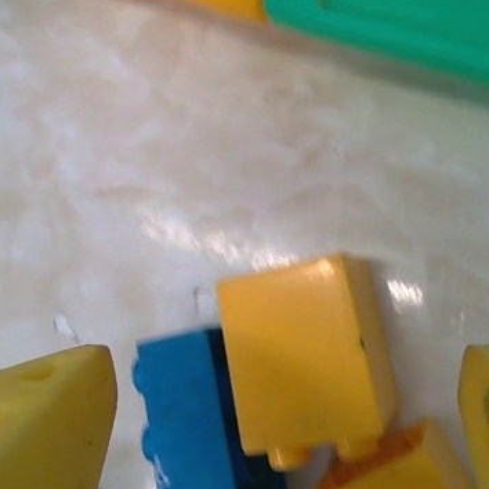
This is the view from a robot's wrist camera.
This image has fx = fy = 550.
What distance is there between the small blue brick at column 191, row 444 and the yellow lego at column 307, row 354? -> around 0.034m
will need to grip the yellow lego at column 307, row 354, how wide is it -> around 0.039m
